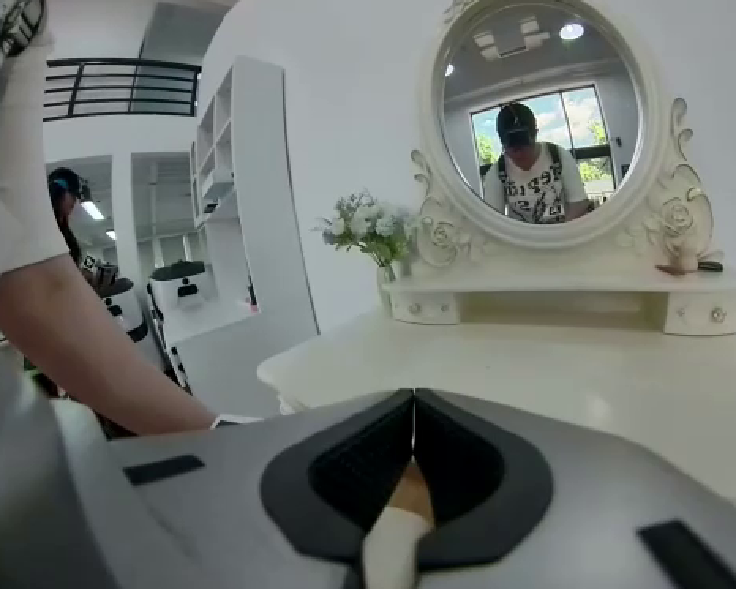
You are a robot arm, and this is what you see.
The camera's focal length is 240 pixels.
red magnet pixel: no red magnet in view
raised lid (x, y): raised lid not found
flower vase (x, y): x=364, y=229
